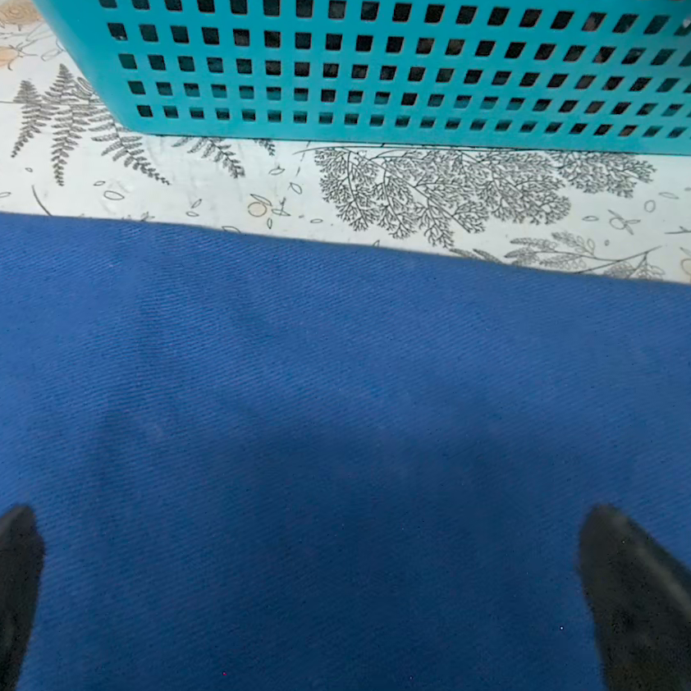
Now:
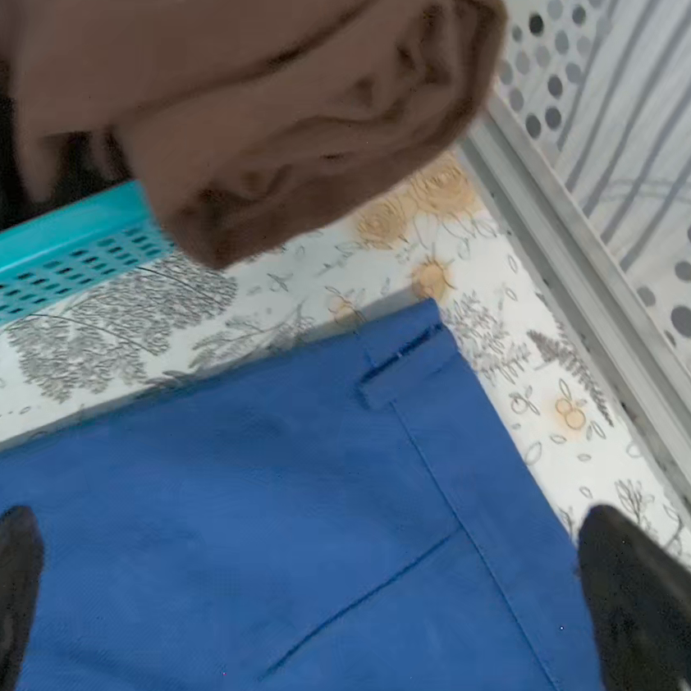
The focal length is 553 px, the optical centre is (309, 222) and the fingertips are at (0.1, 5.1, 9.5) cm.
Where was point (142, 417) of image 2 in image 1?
[456, 270]
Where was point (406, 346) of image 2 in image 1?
out of view
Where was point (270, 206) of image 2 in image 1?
out of view
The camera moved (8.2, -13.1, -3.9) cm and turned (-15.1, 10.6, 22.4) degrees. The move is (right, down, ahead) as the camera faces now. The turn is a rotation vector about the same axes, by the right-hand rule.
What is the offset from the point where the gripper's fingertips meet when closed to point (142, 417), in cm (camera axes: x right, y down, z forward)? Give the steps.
In image 1: (456, 270)
Lens distortion: small
Without the rotation = (456, 270) rotated by (15.1, -10.6, -22.4) degrees = (333, 87)
Disparity in y = 87 - 417 = -330 px
Pixels from centre = 87 - 222 = -135 px
Depth = (focal length × move down - pixels from centre × move ahead) / disparity = (553 × (-13.1) - (-135) × (-3.9)) / (-330) = (-7244.3 - 526.5) / (-330) = -7770.8 / (-330) = 23.5 cm
Right of the camera ≈ -7.1 cm
Down from the camera ≈ 7.7 cm
Offset = (right, down, depth) - fingertips = (-7.1, 7.7, 23.5) - (0.1, 5.1, 9.5) = (-7.2, 2.6, 14.0) cm
Between the fingers? no
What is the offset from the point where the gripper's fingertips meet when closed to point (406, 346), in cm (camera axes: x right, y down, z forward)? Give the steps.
In image 1: out of view, so can't triangulate
Estimated depth ≈ 25.0 cm
Right of the camera ≈ 4.4 cm
Down from the camera ≈ 5.2 cm
Offset = (right, down, depth) - fingertips = (4.4, 5.2, 25.0) - (0.1, 5.1, 9.5) = (4.3, 0.1, 15.5) cm
Between the fingers? no
